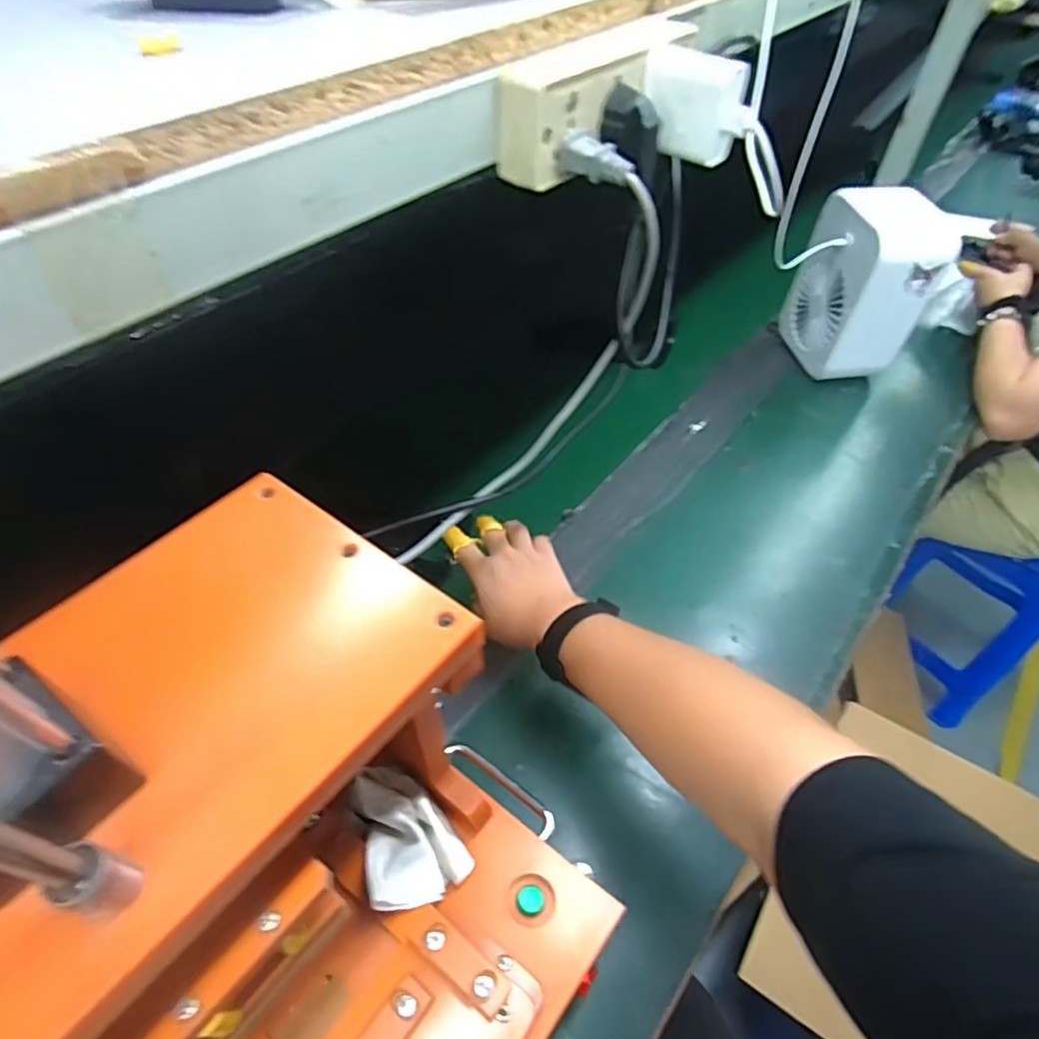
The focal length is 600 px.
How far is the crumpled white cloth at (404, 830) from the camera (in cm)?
36.6
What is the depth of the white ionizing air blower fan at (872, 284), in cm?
84.8
